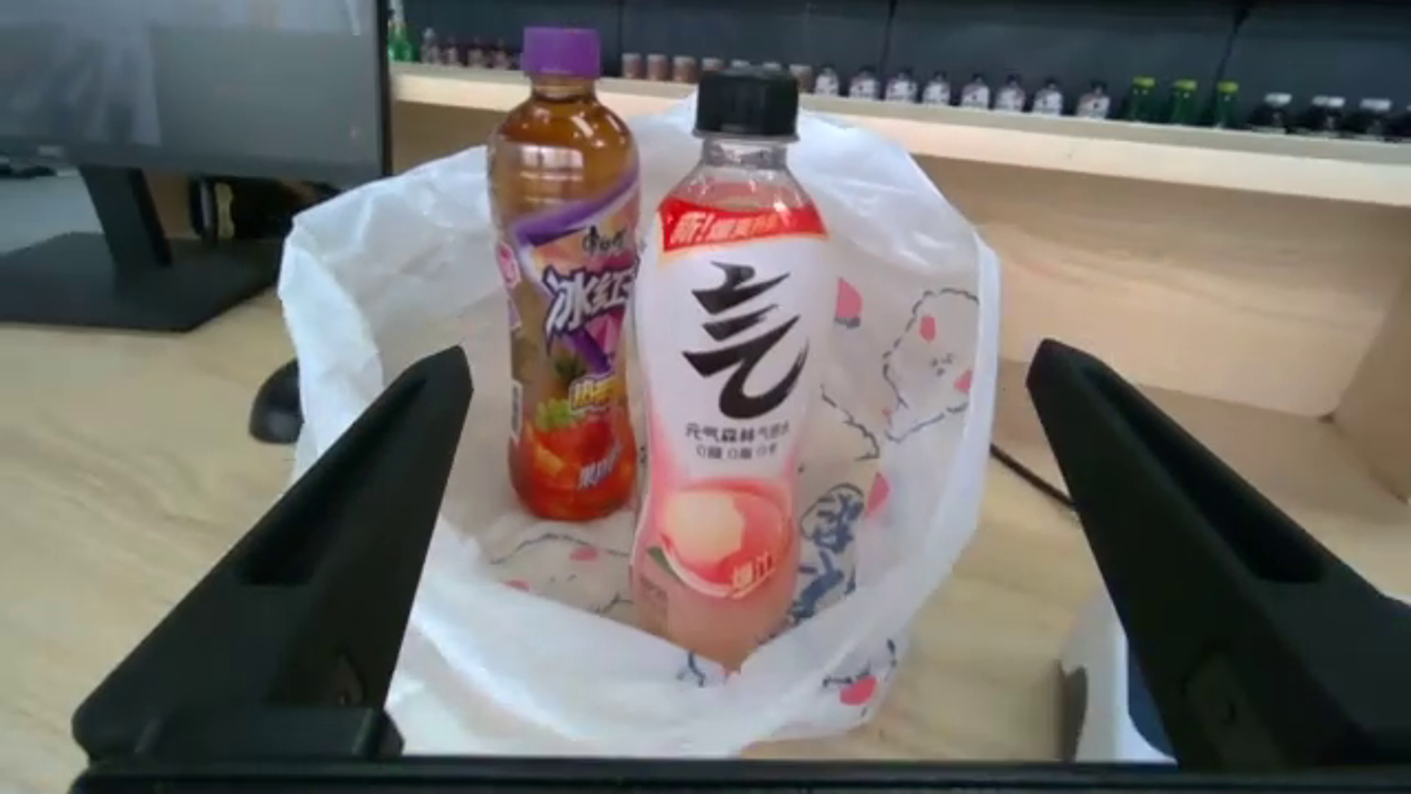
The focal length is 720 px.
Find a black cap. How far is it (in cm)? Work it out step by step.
Position in the image: (746, 102)
Opposite edges: (696, 99), (796, 105)
Size in the image = sqrt((796 - 696)**2 + (105 - 99)**2) = 100 px
Physical size ~ 3.0 cm
Distance from the camera = focal length * physical size / size in the image = 720 * 3.0 / 100 = 21.6 cm
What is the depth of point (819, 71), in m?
1.970
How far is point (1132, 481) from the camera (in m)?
0.096
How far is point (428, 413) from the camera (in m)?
0.104
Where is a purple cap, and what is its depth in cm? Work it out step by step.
Position in the image: (561, 47)
Opposite edges: (524, 50), (599, 54)
Size in the image = sqrt((599 - 524)**2 + (54 - 50)**2) = 75 px
Physical size ~ 3.0 cm
Distance from the camera = focal length * physical size / size in the image = 720 * 3.0 / 75 = 28.8 cm
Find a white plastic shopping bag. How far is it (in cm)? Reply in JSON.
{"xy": [532, 673], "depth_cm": 24.1}
